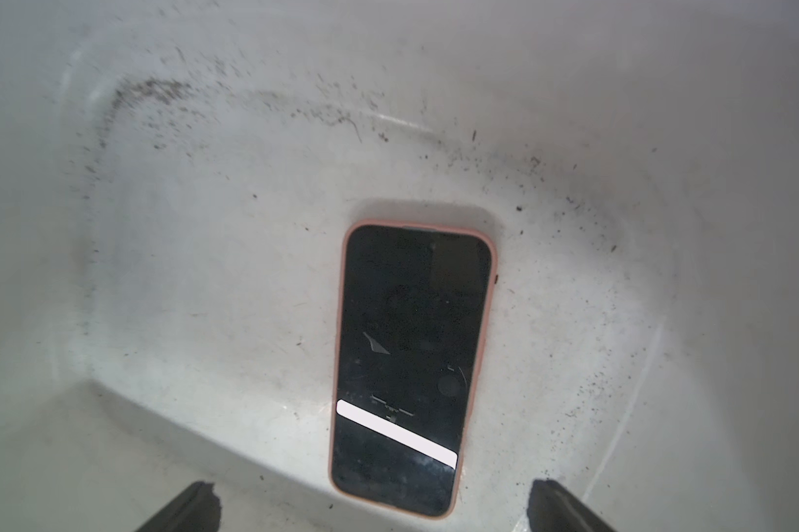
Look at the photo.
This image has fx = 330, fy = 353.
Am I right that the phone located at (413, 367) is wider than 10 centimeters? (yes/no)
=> No
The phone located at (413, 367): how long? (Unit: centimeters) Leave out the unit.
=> 15.6
